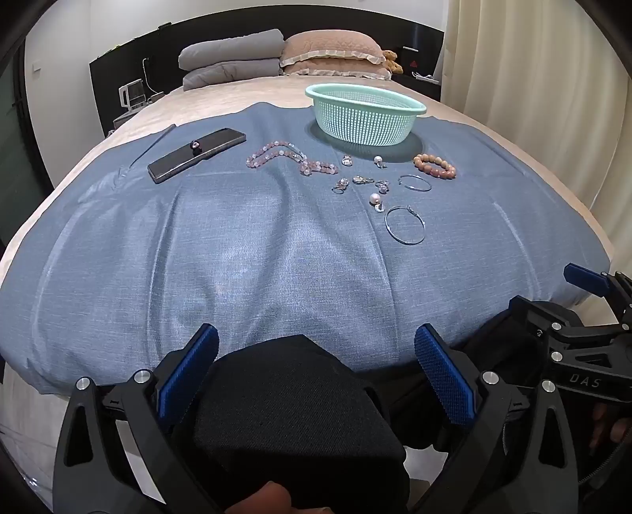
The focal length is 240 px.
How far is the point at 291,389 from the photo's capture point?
89 millimetres

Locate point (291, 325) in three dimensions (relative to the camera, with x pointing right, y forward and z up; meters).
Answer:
(-0.016, 0.168, -0.048)

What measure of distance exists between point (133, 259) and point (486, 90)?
1742mm

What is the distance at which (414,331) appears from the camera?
0.170m

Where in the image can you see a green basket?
(365, 115)

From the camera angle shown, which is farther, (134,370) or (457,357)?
(134,370)

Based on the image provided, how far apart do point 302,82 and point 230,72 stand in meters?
0.537

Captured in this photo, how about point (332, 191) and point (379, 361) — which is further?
point (332, 191)

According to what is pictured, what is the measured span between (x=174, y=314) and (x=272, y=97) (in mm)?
667

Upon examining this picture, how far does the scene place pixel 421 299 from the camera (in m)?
0.182

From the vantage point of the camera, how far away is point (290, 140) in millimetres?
344

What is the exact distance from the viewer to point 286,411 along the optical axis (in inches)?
3.05

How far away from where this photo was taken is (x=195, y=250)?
0.199m

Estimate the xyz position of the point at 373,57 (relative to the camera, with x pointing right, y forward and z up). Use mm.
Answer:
(355, 1068, 1196)

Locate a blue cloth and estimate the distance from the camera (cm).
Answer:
[257,257], 19.6 cm

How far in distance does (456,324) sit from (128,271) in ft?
0.977

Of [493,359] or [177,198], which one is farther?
[177,198]

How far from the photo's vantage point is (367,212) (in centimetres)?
23.2

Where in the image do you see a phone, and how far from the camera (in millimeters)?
(196, 155), 310 millimeters

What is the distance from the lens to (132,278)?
0.176 m
